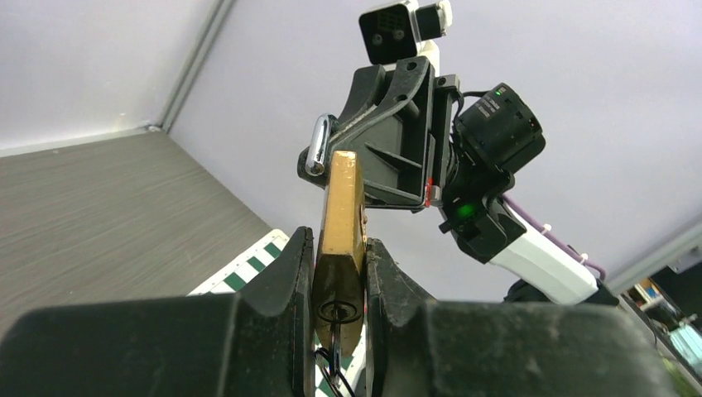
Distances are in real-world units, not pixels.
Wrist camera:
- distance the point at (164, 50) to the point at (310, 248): 82.1 centimetres
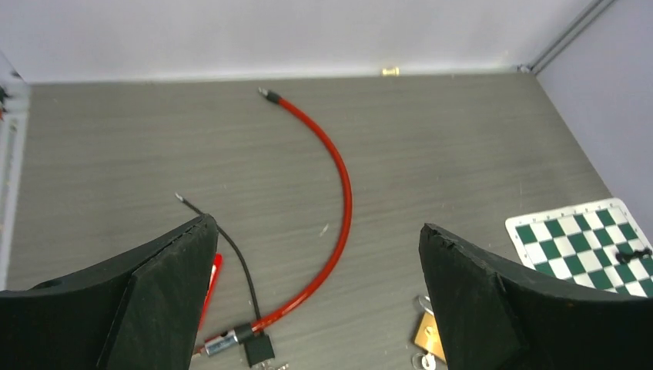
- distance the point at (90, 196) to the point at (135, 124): 14.1 centimetres
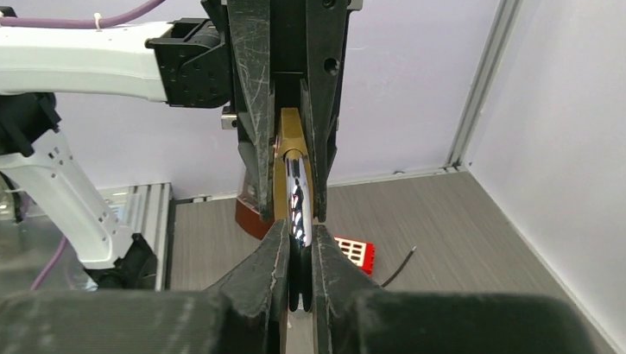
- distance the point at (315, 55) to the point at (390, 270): 56.6 centimetres
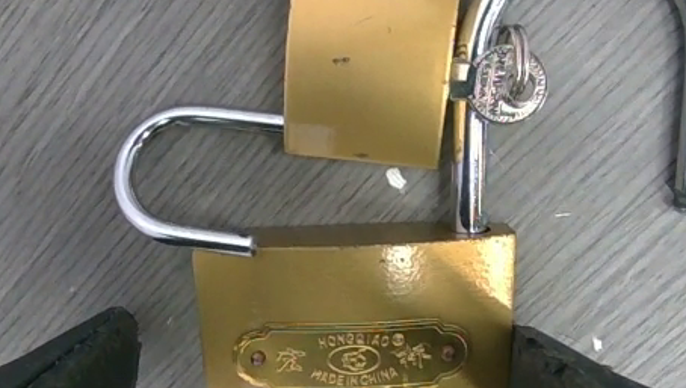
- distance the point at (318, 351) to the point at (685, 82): 9.5 centimetres
